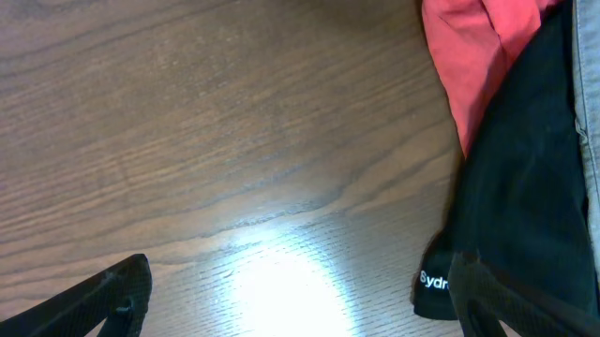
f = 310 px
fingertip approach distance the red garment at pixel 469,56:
0.17 m
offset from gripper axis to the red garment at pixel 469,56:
right by 0.13 m and up by 0.05 m
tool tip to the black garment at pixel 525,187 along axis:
0.13 m
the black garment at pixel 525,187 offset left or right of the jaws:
right by 0.17 m
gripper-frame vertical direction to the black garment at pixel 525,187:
down
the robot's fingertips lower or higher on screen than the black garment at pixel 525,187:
lower
